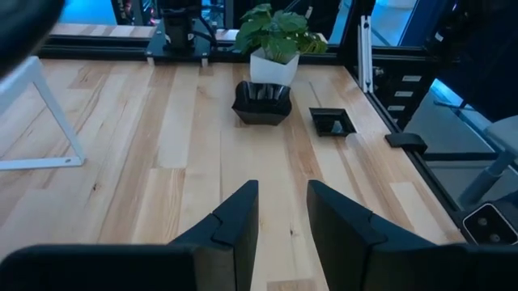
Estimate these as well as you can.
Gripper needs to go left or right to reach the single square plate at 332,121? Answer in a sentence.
The single square plate at 332,121 is positioned to the gripper's right.
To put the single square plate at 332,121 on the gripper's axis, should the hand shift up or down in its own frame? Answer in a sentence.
For pointing at the single square plate at 332,121, the required vertical shift in the end effector's frame is down.
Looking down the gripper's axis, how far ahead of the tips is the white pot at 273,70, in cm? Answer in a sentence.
Along the gripper's pointing direction, the white pot at 273,70 lies ahead of the fingertips by 36 cm.
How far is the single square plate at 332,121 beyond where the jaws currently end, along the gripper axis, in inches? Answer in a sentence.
The approach-axis offset between the TCP and the single square plate at 332,121 is 13 in.
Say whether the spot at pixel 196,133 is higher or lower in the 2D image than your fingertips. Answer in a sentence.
In the 2D image, the spot at pixel 196,133 appears higher than the fingertips.
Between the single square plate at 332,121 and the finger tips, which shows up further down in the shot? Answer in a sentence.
The finger tips are further down in the shot.
